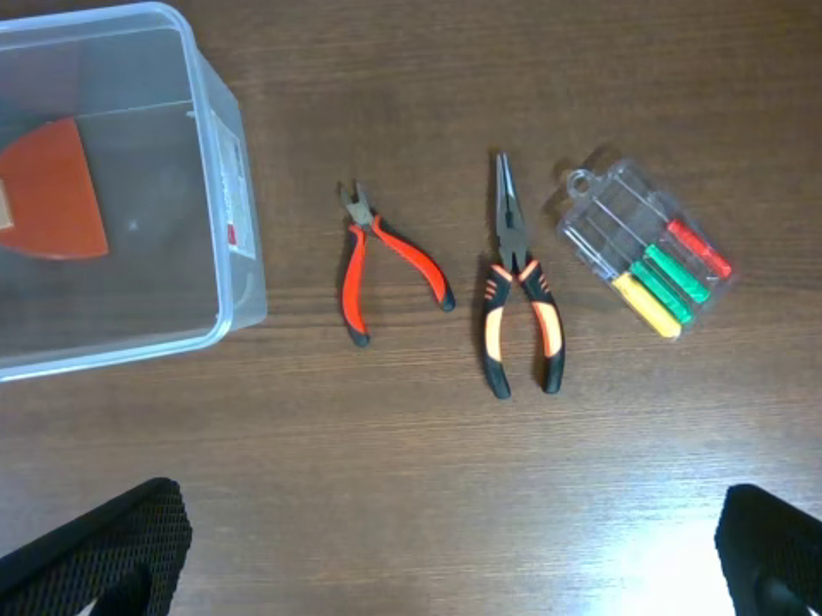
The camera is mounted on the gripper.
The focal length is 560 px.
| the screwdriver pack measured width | 7.6 centimetres |
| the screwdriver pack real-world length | 13.5 centimetres |
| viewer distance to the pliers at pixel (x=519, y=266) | 38.3 centimetres |
